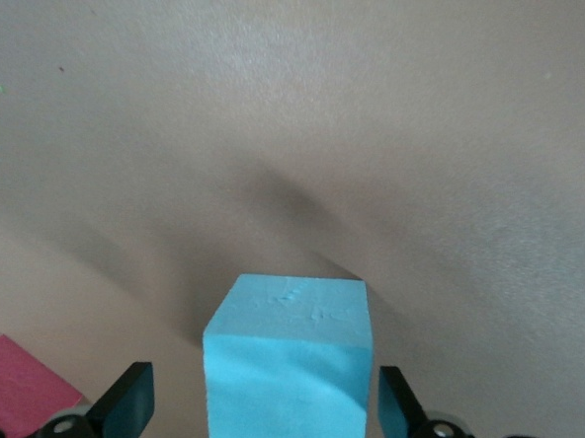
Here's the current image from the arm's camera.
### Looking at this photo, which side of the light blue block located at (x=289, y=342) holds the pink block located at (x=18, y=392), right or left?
left

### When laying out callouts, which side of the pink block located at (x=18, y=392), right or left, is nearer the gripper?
right

